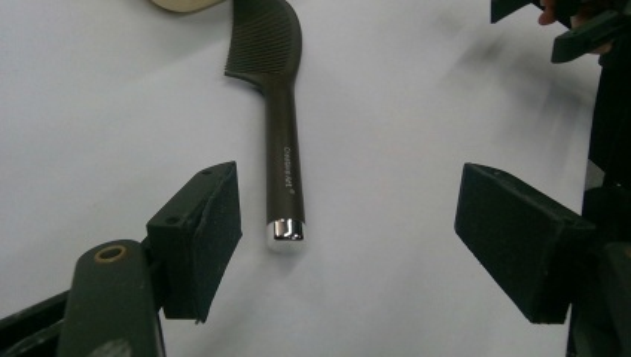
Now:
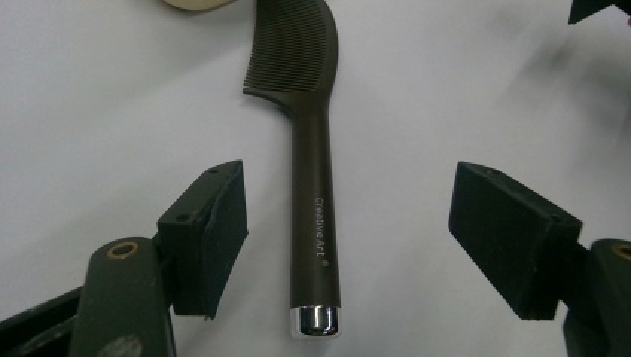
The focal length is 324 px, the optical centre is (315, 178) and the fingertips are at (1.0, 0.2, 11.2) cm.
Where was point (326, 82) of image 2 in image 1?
[292, 65]
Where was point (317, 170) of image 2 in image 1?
[285, 130]
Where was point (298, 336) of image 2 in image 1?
[273, 245]
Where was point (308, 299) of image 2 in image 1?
[280, 216]
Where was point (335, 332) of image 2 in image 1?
[301, 239]
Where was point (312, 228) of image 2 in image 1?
[281, 169]
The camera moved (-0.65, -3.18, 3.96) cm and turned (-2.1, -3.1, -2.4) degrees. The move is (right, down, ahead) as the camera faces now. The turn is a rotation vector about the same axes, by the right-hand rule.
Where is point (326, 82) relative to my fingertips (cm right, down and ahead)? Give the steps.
Same point in image 1: (292, 65)
Lens distortion: small
With the camera's turn undone = (292, 65) rotated by (2.1, 3.1, 2.4) degrees = (314, 51)
Disparity in y = 51 - 82 = -31 px
Pixels from centre = 51 - 178 = -127 px
Depth = (focal length × move down - pixels from centre × move ahead) / disparity = (324 × (-3.18) - (-127) × 3.96) / (-31) = (-1030.32 - (-502.92)) / (-31) = -527.4 / (-31) = 17.0 cm
Right of the camera = (x - centre x) × depth / focal length = (326 - 315) × 17.0 / 324 = 0.6 cm
Down from the camera = (y - centre y) × depth / focal length = (82 - 178) × 17.0 / 324 = -5.0 cm
Offset = (right, down, depth) - fingertips = (0.6, -5.0, 17.0) - (1.0, 0.2, 11.2) = (-0.4, -5.2, 5.8) cm
Would closing now pinch that exact spot? no
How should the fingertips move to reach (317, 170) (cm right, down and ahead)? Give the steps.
Same point in image 1: (285, 130)
Lens distortion: small
With the camera's turn undone = (285, 130) rotated by (2.1, 3.1, 2.4) degrees = (305, 117)
Disparity in y = 117 - 170 = -53 px
Pixels from centre = 117 - 178 = -61 px
Depth = (focal length × move down - pixels from centre × move ahead) / disparity = (324 × (-3.18) - (-61) × 3.96) / (-53) = (-1030.32 - (-241.56)) / (-53) = -788.76 / (-53) = 14.9 cm
Right of the camera = (x - centre x) × depth / focal length = (317 - 315) × 14.9 / 324 = 0.1 cm
Down from the camera = (y - centre y) × depth / focal length = (170 - 178) × 14.9 / 324 = -0.4 cm
Offset = (right, down, depth) - fingertips = (0.1, -0.4, 14.9) - (1.0, 0.2, 11.2) = (-0.9, -0.6, 3.7) cm
Would closing now pinch that exact spot? no
